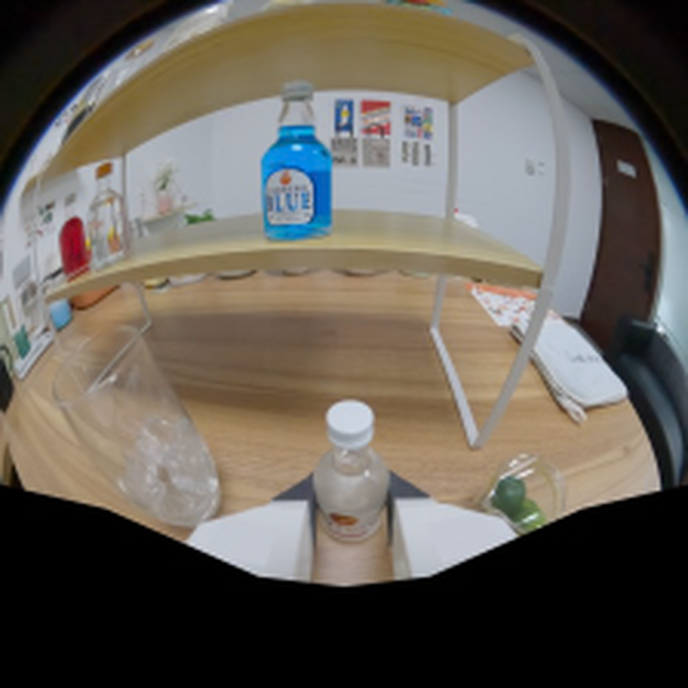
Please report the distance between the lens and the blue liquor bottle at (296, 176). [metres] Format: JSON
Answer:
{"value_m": 0.112}
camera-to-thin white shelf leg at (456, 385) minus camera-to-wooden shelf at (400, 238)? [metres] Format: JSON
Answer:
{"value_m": 0.122}
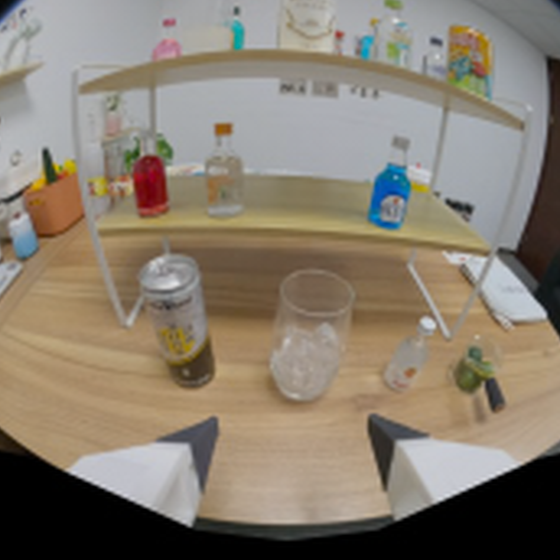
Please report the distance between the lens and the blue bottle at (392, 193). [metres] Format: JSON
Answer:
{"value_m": 0.262}
